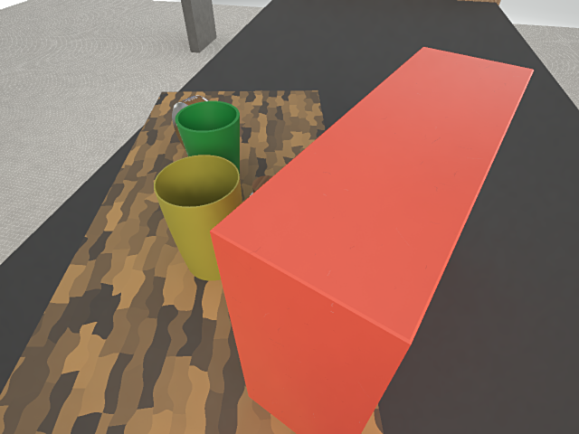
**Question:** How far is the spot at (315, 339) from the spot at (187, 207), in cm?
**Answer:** approximately 16.4 centimeters

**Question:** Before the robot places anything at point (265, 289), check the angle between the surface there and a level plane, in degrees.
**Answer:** approximately 90°

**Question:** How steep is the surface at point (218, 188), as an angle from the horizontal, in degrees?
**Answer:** approximately 88°

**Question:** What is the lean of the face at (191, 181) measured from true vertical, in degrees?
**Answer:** approximately 1°

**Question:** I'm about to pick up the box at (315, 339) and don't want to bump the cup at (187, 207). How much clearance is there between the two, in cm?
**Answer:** approximately 8.0 centimeters

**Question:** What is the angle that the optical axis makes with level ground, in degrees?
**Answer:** approximately 45°

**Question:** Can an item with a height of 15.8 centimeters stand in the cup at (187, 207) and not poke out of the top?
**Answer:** no

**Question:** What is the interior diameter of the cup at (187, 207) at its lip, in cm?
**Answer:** approximately 6.8 centimeters

